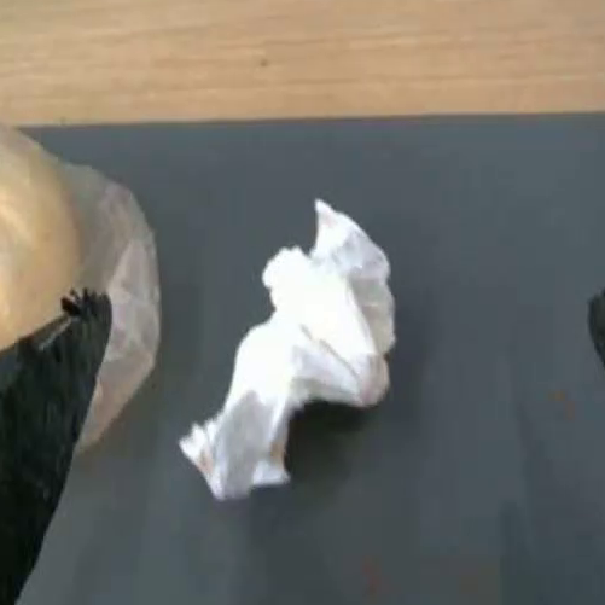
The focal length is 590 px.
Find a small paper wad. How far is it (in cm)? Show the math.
Location: (301, 345)
Opposite edges: (244, 337), (377, 402)
Span in the image = √((377 - 244)² + (402 - 337)²) = 148 px
True span ≈ 3.7 cm
Distance = focal length × true span / span in the image = 590 × 3.7 / 148 = 14.8 cm
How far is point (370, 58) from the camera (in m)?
0.266
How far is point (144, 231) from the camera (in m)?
0.206
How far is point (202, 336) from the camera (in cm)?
19.0
